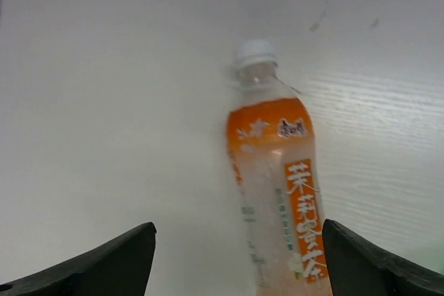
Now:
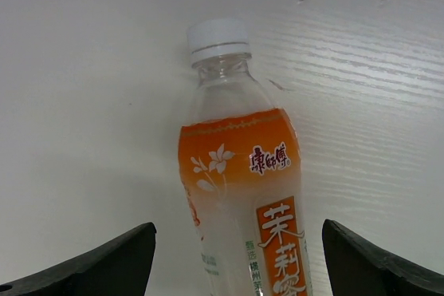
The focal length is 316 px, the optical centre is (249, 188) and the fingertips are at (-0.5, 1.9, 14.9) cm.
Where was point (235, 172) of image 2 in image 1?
[268, 137]
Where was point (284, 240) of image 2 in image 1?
[305, 191]
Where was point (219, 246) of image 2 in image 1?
[256, 194]
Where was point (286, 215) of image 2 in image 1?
[305, 172]
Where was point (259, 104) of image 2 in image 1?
[284, 94]
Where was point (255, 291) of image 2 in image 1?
[283, 229]
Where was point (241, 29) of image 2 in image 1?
[269, 47]
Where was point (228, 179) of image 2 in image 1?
[263, 142]
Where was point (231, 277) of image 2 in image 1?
[265, 219]
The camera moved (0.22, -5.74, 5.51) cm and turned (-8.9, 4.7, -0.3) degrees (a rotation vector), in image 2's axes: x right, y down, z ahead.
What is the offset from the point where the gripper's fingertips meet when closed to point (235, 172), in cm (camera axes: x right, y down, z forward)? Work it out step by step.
Match in image 1: (268, 137)
Lens distortion: small
With the camera's turn undone = (268, 137) rotated by (8.9, -4.7, 0.3) degrees = (243, 85)
Parallax in y = 85 - 172 = -87 px
Pixels from centre = 85 - 188 = -103 px
Depth = (focal length · move down - pixels from centre · move ahead) / parallax = (316 · (-5.74) - (-103) · 5.51) / (-87) = (-1813.84 - (-567.53)) / (-87) = -1246.31 / (-87) = 14.3 cm
Right of the camera = (x - centre x) · depth / focal length = (235 - 249) · 14.3 / 316 = -0.6 cm
Down from the camera = (y - centre y) · depth / focal length = (172 - 188) · 14.3 / 316 = -0.7 cm
From the fingertips = (right, down, depth) - fingertips = (-0.6, -0.7, 14.3) - (-0.5, 1.9, 14.9) = (-0.1, -2.6, -0.6) cm
Between the fingers? no
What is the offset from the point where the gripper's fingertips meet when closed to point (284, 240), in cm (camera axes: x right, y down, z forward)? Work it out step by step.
Match in image 1: (305, 191)
Lens distortion: small
With the camera's turn undone = (305, 191) rotated by (8.9, -4.7, 0.3) degrees = (279, 142)
Parallax in y = 142 - 240 = -98 px
Pixels from centre = 142 - 188 = -46 px
Depth = (focal length · move down - pixels from centre · move ahead) / parallax = (316 · (-5.74) - (-46) · 5.51) / (-98) = (-1813.84 - (-253.46)) / (-98) = -1560.38 / (-98) = 15.9 cm
Right of the camera = (x - centre x) · depth / focal length = (284 - 249) · 15.9 / 316 = 1.8 cm
Down from the camera = (y - centre y) · depth / focal length = (240 - 188) · 15.9 / 316 = 2.6 cm
From the fingertips = (right, down, depth) - fingertips = (1.8, 2.6, 15.9) - (-0.5, 1.9, 14.9) = (2.3, 0.7, 1.0) cm
Between the fingers? maybe
